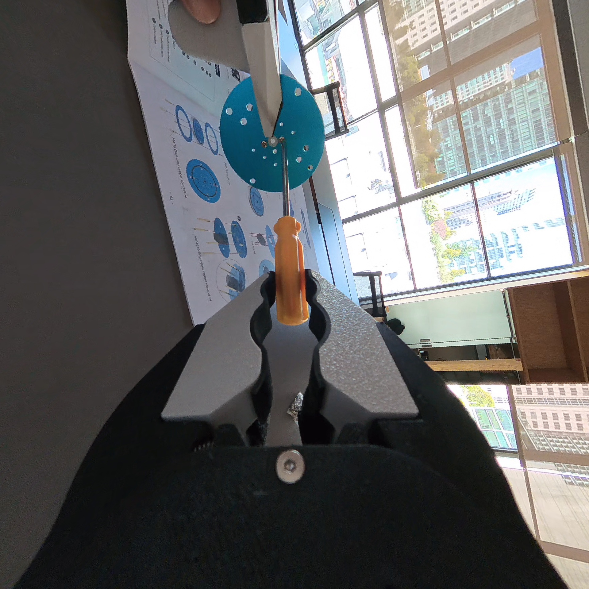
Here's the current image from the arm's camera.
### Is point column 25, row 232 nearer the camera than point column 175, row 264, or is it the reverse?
point column 25, row 232

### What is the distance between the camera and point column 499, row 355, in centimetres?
273.3 centimetres

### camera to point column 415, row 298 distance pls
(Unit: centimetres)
282.6 centimetres

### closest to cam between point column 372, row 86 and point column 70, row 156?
point column 70, row 156

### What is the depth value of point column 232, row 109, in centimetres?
17.6 centimetres

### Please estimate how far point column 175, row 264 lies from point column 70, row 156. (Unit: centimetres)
8.4 centimetres

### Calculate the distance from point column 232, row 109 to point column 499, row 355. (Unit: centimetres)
354.4 centimetres

